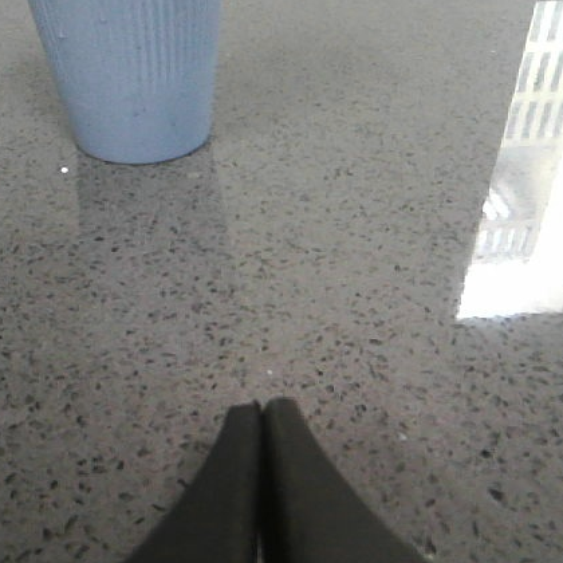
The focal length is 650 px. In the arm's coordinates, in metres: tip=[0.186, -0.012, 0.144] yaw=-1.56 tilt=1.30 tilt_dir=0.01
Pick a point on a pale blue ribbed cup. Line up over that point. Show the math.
Pale blue ribbed cup: pixel (123, 52)
Going straight down, the gripper lands at: (274, 547)
Error right in the image: about -0.046 m
Error up in the image: about 0.155 m
Image right, in the arm's axes = (cos(yaw), sin(yaw)) = (cos(-1.56), sin(-1.56)) = (0.011, -1.000)
Image up, in the arm's axes = (-sin(yaw), cos(yaw)) = (1.000, 0.011)
Move = error right * image right + error up * image up = -0.046 * (0.011, -1.000) + 0.155 * (1.000, 0.011) = (0.154, 0.048) m
Target = tip + move = (0.186, -0.012) + (0.154, 0.048) = (0.340, 0.036) m
Distance to move = sqrt(0.154^2 + 0.048^2) = 0.161 m
Lined up to begin with (within 0.02 m)? 0.161 >= 0.02, so no
